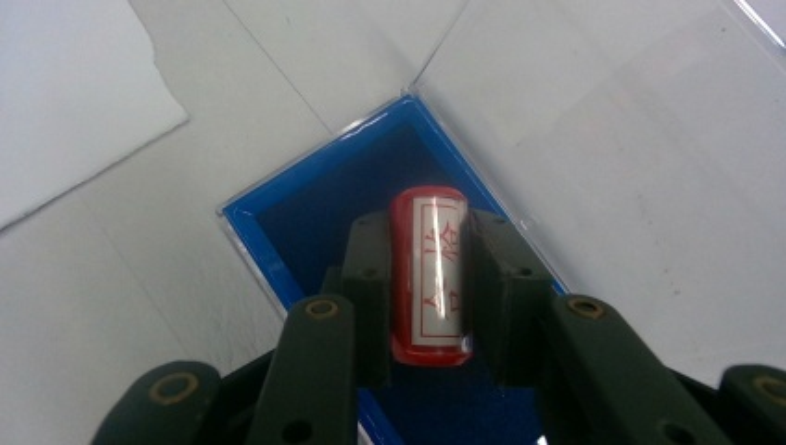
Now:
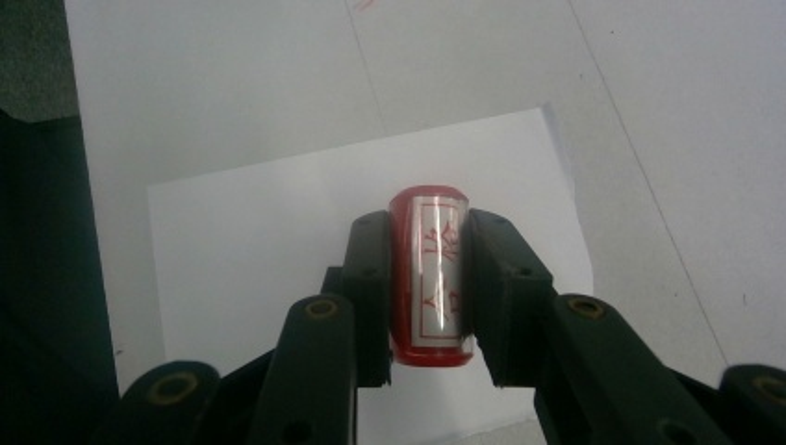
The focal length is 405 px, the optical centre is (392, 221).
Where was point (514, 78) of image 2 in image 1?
out of view
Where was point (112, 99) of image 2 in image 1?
out of view
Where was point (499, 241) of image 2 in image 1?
on the gripper
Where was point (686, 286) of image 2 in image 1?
[239, 25]
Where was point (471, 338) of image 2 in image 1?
on the gripper
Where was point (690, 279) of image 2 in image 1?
[242, 18]
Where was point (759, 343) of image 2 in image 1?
[306, 47]
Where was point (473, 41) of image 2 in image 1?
out of view
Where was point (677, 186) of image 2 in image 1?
out of view
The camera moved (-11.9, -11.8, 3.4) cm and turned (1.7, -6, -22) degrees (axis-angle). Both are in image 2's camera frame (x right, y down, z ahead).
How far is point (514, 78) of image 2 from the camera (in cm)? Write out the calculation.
Match in image 1: out of view, so can't triangulate
Depth by eye ~ 16.0 cm
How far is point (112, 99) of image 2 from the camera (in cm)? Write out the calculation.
Match in image 1: out of view, so can't triangulate
Depth by eye ~ 14.8 cm
